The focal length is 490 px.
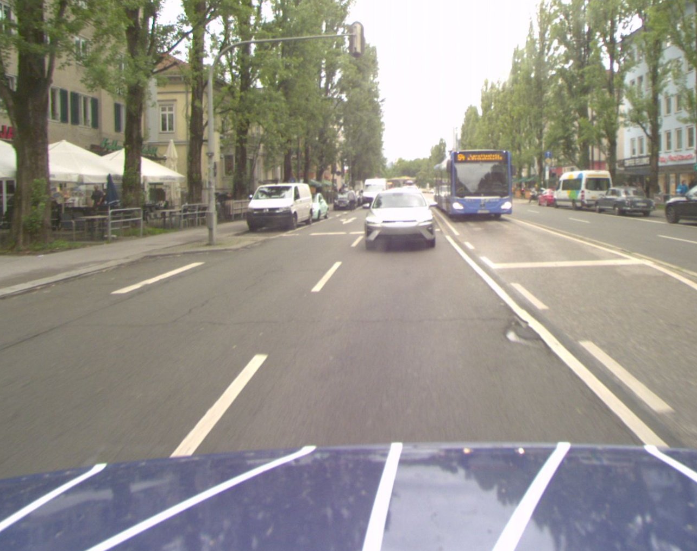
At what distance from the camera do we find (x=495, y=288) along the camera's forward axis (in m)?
7.87

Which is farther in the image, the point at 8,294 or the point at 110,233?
the point at 110,233

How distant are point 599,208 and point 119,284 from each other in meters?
25.6

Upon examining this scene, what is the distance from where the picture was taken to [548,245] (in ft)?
41.0

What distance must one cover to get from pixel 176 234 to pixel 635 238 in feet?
53.7

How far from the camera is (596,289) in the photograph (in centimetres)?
735

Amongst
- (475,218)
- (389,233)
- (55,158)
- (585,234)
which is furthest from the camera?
(475,218)

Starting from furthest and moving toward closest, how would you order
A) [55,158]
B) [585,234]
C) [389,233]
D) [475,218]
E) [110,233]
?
[475,218] → [110,233] → [55,158] → [585,234] → [389,233]

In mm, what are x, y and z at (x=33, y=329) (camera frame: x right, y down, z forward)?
(-4027, 620, 7068)

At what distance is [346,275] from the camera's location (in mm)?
9857

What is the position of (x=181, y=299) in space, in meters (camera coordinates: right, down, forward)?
(-2.57, 0.32, 8.26)

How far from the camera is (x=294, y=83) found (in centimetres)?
2945

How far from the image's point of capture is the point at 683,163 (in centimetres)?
3680

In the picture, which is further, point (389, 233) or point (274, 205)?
point (274, 205)

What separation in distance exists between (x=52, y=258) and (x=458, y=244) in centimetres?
1058

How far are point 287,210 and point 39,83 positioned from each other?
29.6ft

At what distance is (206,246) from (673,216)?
1759cm

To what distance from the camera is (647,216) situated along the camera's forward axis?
24120mm

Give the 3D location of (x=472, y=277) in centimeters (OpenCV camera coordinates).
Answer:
(232, 1, 902)

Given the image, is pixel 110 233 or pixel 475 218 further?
pixel 475 218

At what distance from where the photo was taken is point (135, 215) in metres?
18.8

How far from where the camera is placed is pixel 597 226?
61.7 feet

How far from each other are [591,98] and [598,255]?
32.9 meters
